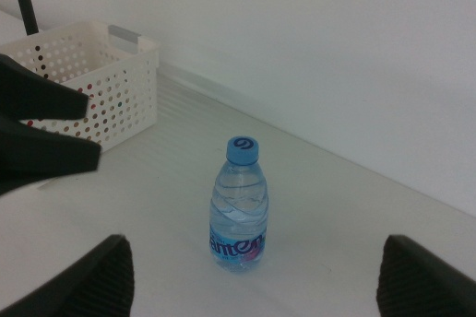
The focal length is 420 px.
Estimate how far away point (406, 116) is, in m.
0.567
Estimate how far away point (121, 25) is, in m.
0.902
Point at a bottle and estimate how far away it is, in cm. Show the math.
Position in the image: (239, 207)
Edges: (210, 203), (268, 204)
Size in the image = sqrt((268 - 210)^2 + (204 - 203)^2) = 58 px
Actual size: about 6.1 cm
Depth = focal length * actual size / size in the image = 420 * 6.1 / 58 = 44.2 cm
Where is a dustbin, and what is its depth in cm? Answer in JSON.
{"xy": [117, 73], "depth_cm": 61.3}
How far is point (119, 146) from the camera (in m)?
0.679
